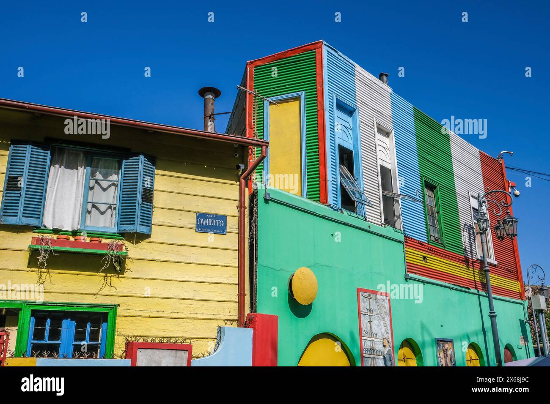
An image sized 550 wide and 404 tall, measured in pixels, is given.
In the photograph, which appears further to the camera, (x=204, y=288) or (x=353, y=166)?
(x=353, y=166)

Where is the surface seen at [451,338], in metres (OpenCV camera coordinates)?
(4.89, 3.79, 13.97)

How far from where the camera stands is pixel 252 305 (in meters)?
9.37

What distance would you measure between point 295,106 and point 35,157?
691 centimetres

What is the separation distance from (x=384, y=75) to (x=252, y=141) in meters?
8.37

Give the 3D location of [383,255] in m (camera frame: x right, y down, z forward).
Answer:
(2.73, 1.36, 12.64)

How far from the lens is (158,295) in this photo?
859 cm

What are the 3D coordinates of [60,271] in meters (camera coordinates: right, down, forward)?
(-3.46, 1.13, 8.10)

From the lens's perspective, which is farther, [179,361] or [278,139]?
[278,139]

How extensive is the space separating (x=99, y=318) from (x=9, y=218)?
7.03 ft

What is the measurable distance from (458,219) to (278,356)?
391 inches

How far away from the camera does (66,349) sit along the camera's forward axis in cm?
781

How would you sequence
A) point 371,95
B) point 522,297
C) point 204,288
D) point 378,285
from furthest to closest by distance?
1. point 522,297
2. point 371,95
3. point 378,285
4. point 204,288

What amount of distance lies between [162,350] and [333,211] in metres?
5.46

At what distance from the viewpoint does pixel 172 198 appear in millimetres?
9320

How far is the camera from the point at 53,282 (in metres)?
8.02

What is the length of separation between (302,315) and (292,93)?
621 centimetres

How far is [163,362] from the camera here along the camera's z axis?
7.41m

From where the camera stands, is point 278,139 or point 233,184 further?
point 278,139

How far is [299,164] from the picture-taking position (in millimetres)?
12688

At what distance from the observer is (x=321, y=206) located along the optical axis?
37.2 ft

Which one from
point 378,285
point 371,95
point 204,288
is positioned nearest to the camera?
point 204,288

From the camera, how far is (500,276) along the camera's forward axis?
17578mm
